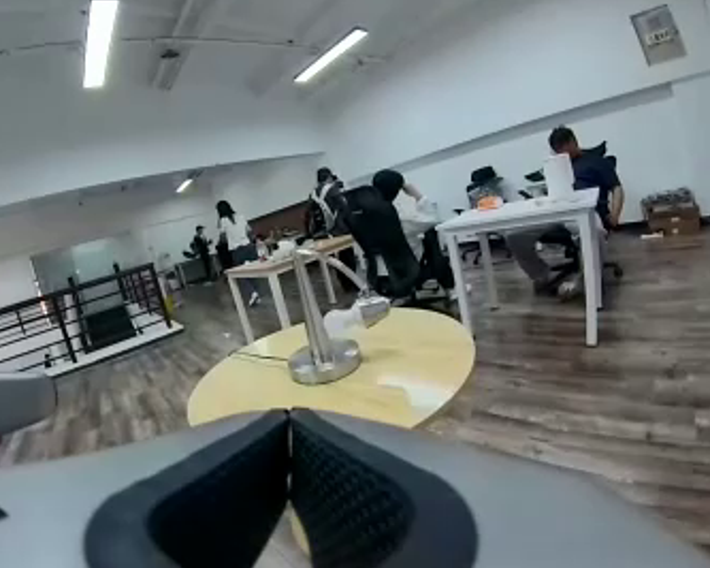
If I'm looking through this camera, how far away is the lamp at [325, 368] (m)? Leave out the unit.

0.61

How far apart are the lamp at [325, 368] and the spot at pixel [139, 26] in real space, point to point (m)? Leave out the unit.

4.03

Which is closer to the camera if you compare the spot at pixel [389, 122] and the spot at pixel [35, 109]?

spot at pixel [35, 109]

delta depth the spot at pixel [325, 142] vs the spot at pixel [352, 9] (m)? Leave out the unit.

2.49

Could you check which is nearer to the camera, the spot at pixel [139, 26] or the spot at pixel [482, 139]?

spot at pixel [139, 26]

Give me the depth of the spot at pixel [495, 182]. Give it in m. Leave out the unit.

4.04

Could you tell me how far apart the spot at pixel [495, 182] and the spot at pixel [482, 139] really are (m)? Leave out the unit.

0.59

